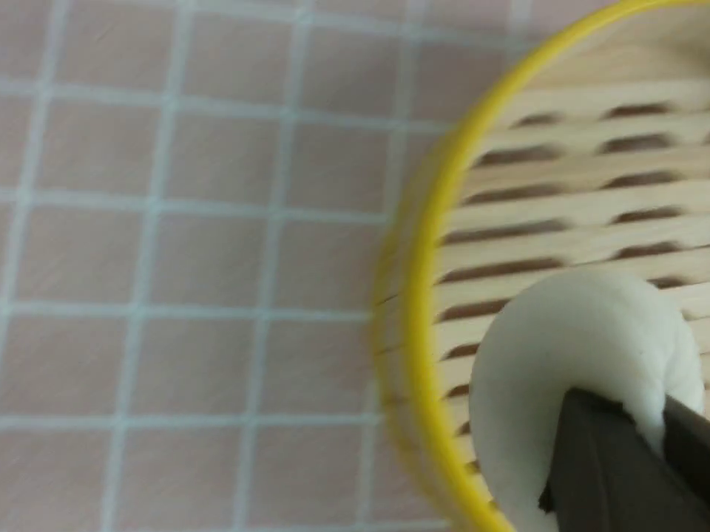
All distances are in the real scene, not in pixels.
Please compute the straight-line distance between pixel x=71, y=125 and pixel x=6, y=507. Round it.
6 inches
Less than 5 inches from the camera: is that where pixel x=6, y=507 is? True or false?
false
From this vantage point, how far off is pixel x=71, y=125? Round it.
11 inches
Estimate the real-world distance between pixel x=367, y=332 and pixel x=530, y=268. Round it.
3 inches
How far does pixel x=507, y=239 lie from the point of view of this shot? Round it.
11 inches
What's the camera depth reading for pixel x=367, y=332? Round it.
11 inches
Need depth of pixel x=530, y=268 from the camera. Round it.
11 inches
